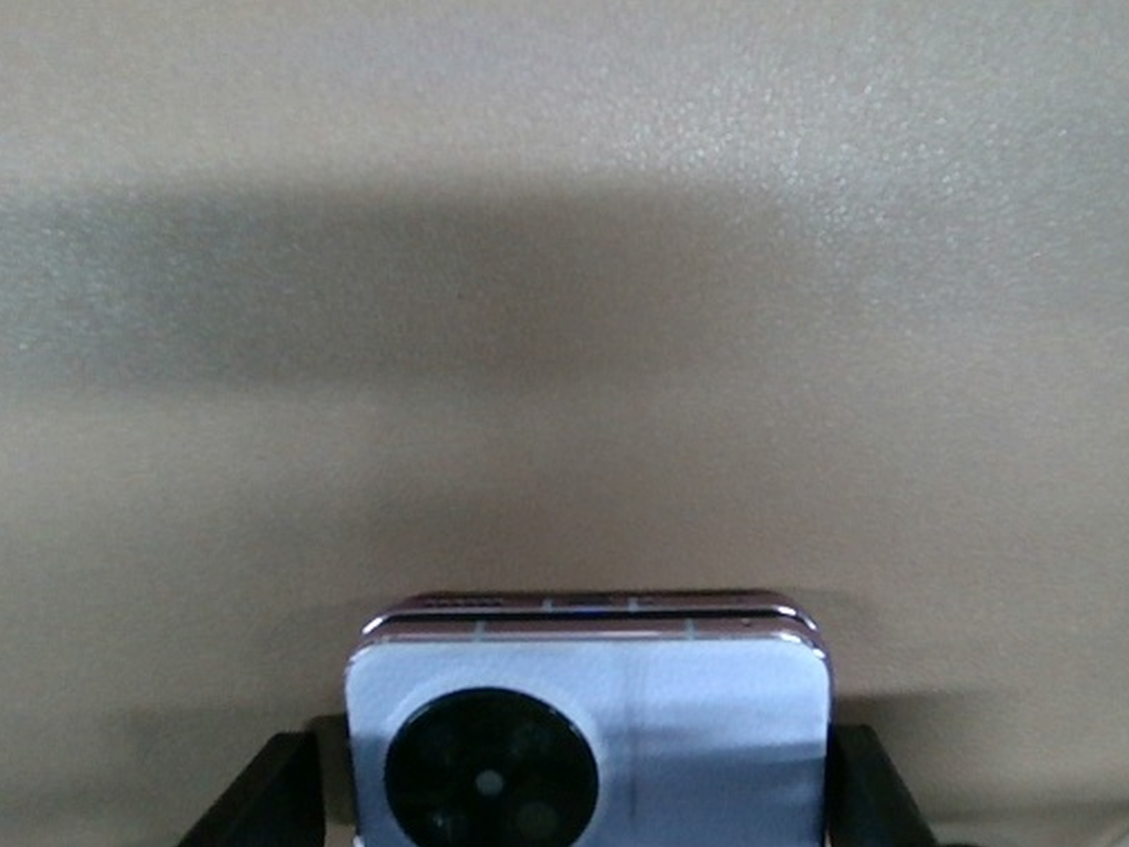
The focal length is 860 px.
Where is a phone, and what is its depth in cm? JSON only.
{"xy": [590, 770], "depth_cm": 13.2}
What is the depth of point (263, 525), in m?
0.14
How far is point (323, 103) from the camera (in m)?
0.12
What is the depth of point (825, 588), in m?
0.14
